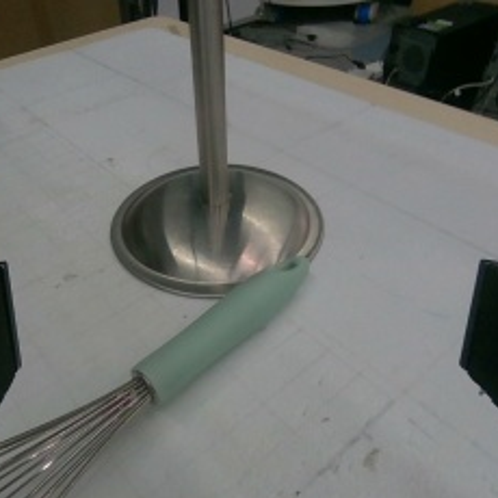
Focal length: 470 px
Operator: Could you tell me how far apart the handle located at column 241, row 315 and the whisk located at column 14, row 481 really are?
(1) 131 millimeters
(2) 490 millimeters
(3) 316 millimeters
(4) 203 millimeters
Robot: (1) 131 millimeters
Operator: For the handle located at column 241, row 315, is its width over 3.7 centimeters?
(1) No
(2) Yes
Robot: (1) No
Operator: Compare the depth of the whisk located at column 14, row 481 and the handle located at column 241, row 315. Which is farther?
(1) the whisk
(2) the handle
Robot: (2) the handle
